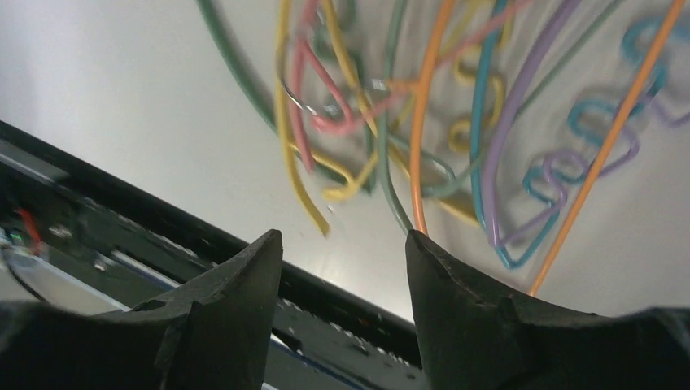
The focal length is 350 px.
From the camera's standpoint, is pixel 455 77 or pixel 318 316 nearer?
pixel 455 77

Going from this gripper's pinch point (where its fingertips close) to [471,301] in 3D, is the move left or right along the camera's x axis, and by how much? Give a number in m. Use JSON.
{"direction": "right", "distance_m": 0.029}

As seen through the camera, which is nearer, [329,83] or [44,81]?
[329,83]

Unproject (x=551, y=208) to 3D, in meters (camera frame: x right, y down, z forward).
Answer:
(0.141, 0.009, 0.242)

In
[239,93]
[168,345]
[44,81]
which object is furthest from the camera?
[44,81]

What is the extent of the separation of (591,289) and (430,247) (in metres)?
0.214

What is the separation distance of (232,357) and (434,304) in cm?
5.7

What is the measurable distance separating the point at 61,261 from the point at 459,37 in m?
0.485

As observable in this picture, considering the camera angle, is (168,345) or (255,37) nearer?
(168,345)

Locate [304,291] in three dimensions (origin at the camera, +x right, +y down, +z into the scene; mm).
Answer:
(-41, 92, 335)

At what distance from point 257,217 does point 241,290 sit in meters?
0.235

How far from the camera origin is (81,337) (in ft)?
0.133

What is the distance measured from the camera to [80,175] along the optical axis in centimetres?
36.3

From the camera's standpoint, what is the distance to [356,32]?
0.240m

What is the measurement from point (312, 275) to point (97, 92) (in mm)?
259

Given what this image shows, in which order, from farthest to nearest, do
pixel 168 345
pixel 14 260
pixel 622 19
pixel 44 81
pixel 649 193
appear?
1. pixel 14 260
2. pixel 44 81
3. pixel 649 193
4. pixel 622 19
5. pixel 168 345

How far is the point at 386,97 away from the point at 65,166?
34.5cm

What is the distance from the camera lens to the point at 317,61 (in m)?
0.249

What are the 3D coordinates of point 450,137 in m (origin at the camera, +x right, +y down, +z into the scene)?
(0.072, -0.041, 0.247)

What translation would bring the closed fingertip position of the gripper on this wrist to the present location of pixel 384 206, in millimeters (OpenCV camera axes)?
(31, -8, 130)

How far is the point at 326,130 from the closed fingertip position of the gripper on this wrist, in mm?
135

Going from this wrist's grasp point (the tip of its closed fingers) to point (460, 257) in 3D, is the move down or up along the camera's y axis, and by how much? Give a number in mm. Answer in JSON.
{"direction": "down", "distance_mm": 32}

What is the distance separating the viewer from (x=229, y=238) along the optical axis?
0.337m

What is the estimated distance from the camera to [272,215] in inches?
12.30

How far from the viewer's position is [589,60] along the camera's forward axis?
209mm

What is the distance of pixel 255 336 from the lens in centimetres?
10.4

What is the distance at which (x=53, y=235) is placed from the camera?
395mm
